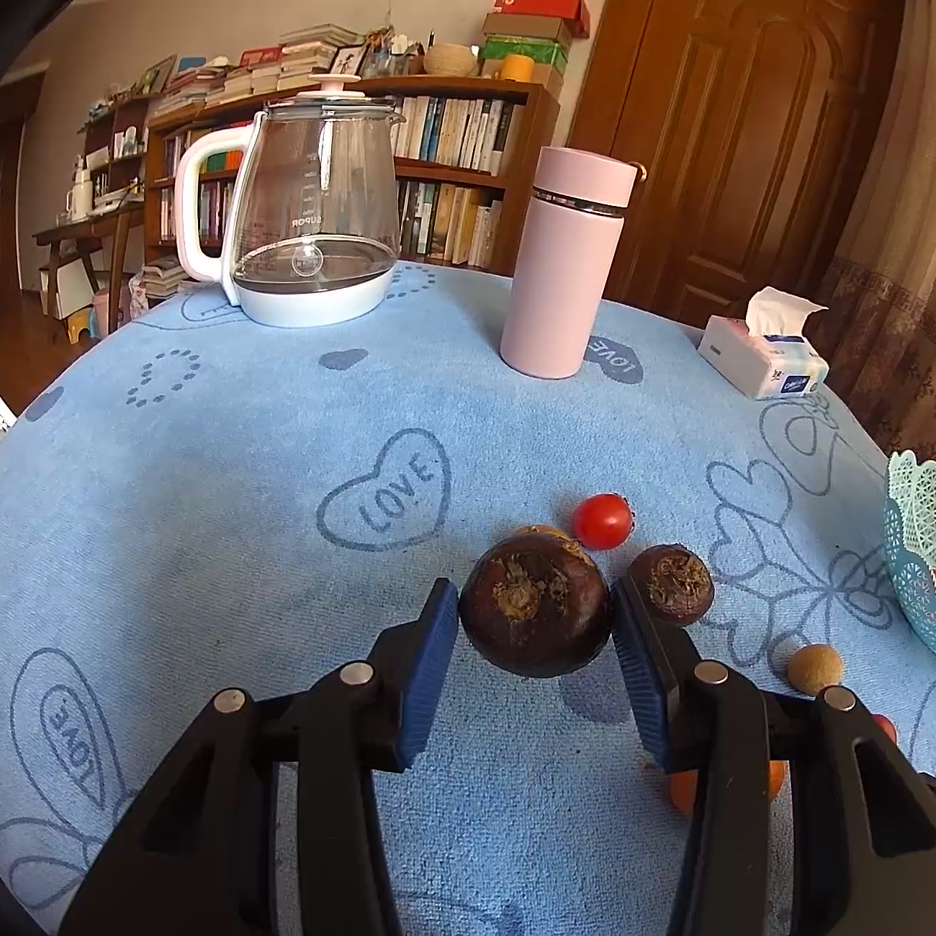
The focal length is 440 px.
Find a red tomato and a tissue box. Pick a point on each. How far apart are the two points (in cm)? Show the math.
Red tomato: at (603, 518), depth ≈ 19.4 cm
Tissue box: at (763, 365), depth ≈ 35.8 cm
Gap across the image ≈ 21.6 cm
Depth gap = 35.8 - 19.4 = 16.4 cm
Distance = √(gap across the image² + depth gap²) = √(21.6² + 16.4²) = 27.1 cm
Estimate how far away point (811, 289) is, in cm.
99.7
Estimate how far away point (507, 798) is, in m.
0.114
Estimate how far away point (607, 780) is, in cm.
12.4
